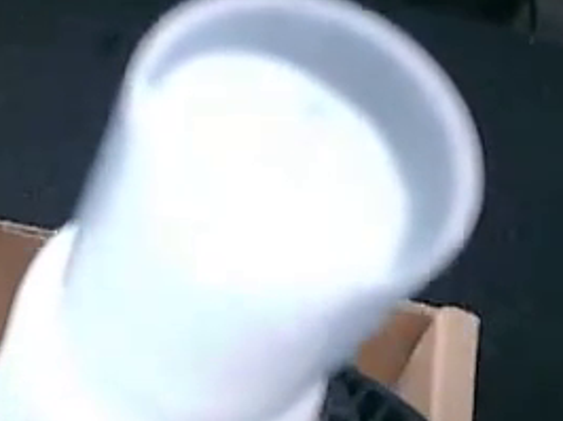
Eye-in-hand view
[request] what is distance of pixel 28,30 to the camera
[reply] around 25.6 cm
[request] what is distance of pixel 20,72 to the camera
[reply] around 24.6 cm
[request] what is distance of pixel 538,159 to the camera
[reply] around 24.9 cm
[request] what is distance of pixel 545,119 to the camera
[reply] around 25.6 cm
